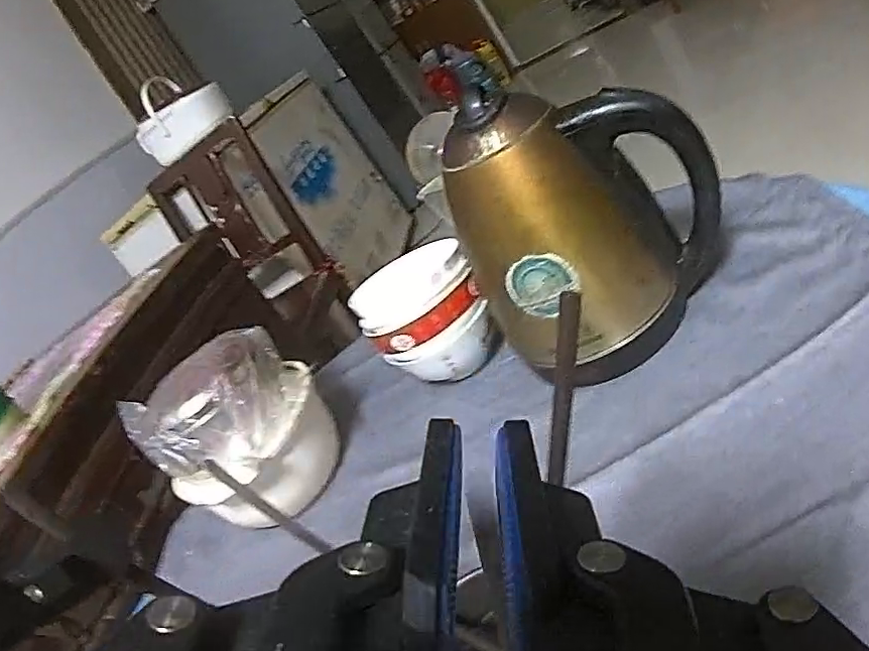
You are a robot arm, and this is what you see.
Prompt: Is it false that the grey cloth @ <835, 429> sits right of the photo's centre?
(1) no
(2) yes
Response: 1

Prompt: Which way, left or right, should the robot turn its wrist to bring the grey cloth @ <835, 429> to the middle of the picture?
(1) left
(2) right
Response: 2

